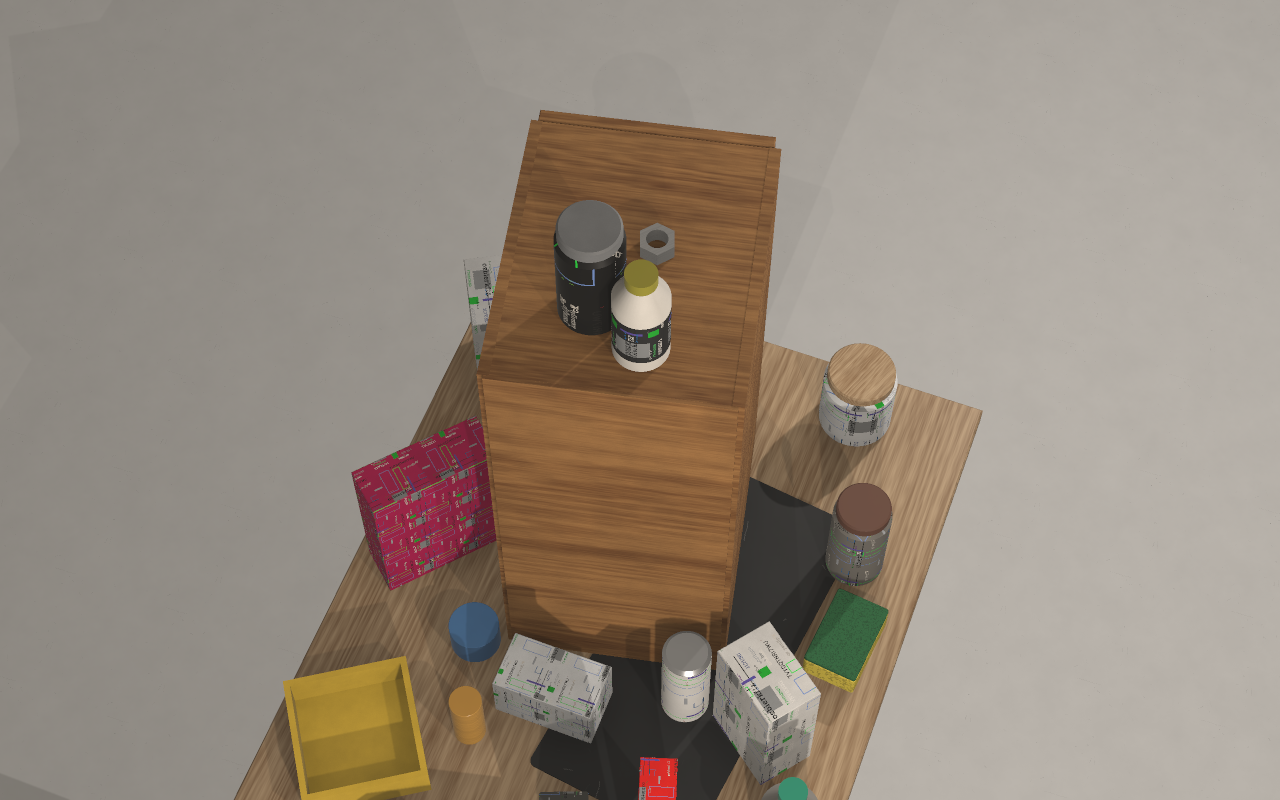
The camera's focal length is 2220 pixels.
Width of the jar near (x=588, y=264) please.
0.2 feet
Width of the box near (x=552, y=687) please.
0.4 feet
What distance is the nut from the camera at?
6.8 feet
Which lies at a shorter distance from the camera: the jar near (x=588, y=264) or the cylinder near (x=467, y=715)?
the jar
